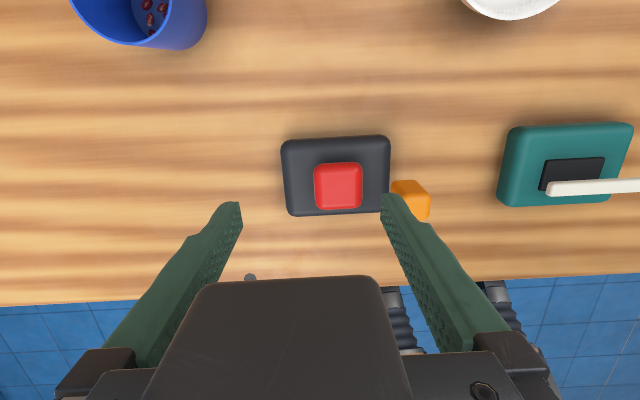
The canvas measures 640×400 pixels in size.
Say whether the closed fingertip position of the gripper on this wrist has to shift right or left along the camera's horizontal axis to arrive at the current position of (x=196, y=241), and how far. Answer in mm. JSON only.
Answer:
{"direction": "left", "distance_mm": 48}

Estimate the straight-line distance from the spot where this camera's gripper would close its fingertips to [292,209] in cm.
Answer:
15.9

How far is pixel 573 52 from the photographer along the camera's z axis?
29.2 centimetres

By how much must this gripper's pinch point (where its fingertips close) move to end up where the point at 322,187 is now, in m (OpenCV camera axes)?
(0.008, -0.018, 0.119)

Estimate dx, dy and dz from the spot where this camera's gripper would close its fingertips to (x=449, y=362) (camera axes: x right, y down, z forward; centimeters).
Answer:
(3.1, 2.6, -11.1)

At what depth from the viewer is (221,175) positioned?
337 millimetres

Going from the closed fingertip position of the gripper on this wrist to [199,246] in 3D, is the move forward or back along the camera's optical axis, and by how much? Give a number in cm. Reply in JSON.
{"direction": "back", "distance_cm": 4.8}

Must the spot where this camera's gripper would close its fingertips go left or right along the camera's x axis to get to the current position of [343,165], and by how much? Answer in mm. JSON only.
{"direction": "right", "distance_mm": 29}

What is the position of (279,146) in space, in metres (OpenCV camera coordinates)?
(-0.046, -0.060, 0.324)

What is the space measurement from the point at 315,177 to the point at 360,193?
0.049 m

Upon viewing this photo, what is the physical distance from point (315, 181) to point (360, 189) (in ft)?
0.152

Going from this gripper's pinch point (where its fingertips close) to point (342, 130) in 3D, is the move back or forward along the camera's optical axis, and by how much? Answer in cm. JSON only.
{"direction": "forward", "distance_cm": 15.0}

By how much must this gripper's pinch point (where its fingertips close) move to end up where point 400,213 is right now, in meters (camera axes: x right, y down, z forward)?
(0.044, 0.001, -0.029)

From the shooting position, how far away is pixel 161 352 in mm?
81

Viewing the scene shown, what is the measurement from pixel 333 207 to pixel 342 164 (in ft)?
0.149

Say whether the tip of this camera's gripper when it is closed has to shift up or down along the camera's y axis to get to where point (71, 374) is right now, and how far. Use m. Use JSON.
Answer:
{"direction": "down", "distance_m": 0.035}

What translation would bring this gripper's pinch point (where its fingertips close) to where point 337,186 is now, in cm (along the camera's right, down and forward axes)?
(2.3, -1.9, 11.8)

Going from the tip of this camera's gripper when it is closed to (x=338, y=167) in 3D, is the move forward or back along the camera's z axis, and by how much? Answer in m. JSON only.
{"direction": "forward", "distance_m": 0.114}

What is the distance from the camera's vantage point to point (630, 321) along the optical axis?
149.0 cm

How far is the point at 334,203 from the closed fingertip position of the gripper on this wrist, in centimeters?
12.7
